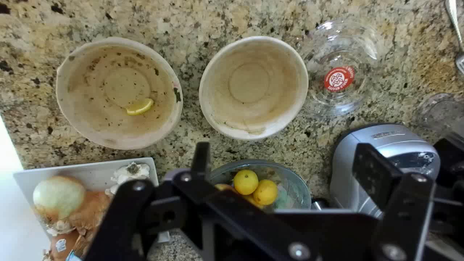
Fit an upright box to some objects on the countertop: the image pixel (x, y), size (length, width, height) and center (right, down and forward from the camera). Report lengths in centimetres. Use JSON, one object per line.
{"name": "beige ceramic bowl", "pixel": [95, 83], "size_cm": [19.8, 19.3, 5.9], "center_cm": [-19.4, -6.8, 48.7]}
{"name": "beige ceramic bowl", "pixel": [253, 87], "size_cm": [20.0, 19.5, 5.6], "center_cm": [3.9, -8.4, 52.2]}

